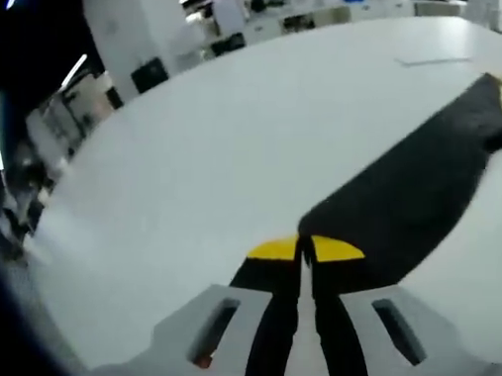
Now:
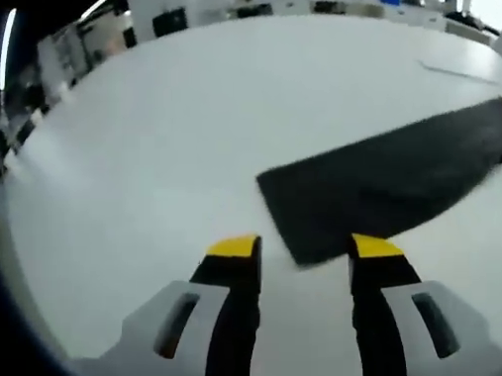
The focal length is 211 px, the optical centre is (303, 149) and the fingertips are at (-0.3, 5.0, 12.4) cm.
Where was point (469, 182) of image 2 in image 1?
[476, 178]
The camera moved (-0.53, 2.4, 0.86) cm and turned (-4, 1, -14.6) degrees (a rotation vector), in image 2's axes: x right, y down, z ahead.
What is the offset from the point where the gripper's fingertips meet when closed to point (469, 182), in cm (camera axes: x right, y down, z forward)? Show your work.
Match in image 1: (476, 178)
Lens distortion: too large to triangulate
Estimated depth ~ 15.9 cm
Right of the camera ~ 16.5 cm
Down from the camera ~ 3.3 cm
From the fingertips = (right, down, depth) - fingertips = (16.5, 3.3, 15.9) - (-0.3, 5.0, 12.4) = (16.8, -1.7, 3.5) cm
Between the fingers? no
